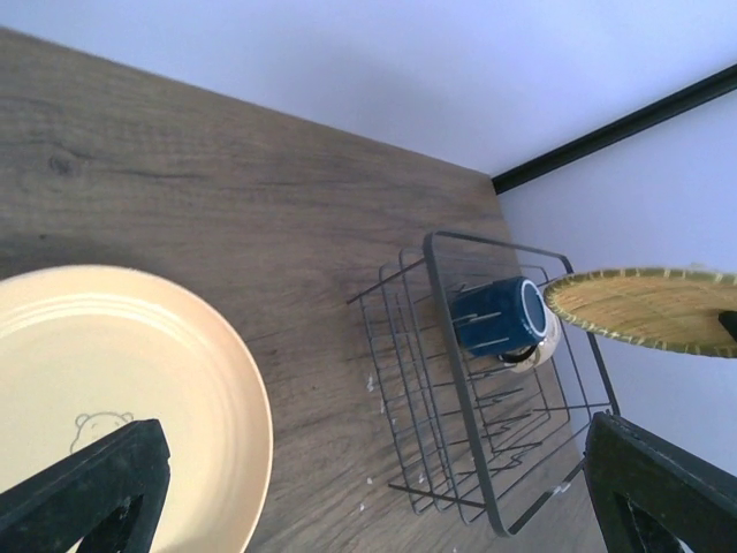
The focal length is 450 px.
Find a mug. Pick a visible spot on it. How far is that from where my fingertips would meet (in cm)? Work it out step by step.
Where the fingertips would meet: pixel (376, 444), depth ≈ 9.5 cm
Mug: pixel (500, 317), depth ≈ 51.2 cm
Ahead = object depth - fingertip depth = 51.2 - 9.5 = 41.7 cm
Right of the fingertips ≈ 14.4 cm
Down from the fingertips ≈ 0.7 cm
Total distance = sqrt(ahead^2 + right^2 + down^2) = sqrt(41.7^2 + 14.4^2 + 0.7^2) = 44.1 cm
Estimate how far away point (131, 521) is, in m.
0.08
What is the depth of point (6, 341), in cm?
22.6
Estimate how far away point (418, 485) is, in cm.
44.5
